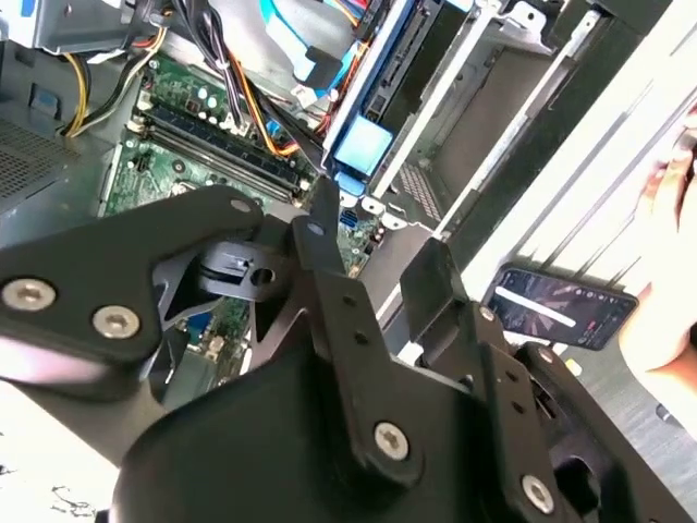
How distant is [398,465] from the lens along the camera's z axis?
6.1cm

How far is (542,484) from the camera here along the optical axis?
0.224 ft

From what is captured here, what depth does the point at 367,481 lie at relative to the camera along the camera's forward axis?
0.194ft

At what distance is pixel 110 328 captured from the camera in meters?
0.063

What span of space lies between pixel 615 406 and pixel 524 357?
198.4cm

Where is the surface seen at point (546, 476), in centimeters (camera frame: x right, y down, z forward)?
(3.3, 3.6, 7.0)

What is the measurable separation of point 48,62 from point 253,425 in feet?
1.356

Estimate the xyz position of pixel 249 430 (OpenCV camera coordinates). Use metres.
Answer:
(-0.014, 0.025, 0.062)

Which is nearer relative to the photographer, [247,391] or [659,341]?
[247,391]

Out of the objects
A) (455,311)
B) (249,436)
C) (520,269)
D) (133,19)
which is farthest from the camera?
(520,269)

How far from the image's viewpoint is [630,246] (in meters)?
0.439

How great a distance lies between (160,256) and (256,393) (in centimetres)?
3.2

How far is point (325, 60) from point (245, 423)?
141mm

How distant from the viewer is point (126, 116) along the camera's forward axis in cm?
37.1

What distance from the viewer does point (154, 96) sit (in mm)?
355

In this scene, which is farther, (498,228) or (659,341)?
(659,341)

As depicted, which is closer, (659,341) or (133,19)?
(133,19)

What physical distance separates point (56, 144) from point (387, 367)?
1.234 ft

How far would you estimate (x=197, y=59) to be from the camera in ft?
1.142

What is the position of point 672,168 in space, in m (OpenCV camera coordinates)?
(0.292, -0.081, 0.383)

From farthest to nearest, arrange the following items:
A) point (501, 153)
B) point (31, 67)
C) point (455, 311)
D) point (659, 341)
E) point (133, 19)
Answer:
point (659, 341)
point (31, 67)
point (133, 19)
point (501, 153)
point (455, 311)

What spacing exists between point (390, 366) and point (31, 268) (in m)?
0.060

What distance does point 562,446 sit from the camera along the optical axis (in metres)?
0.096
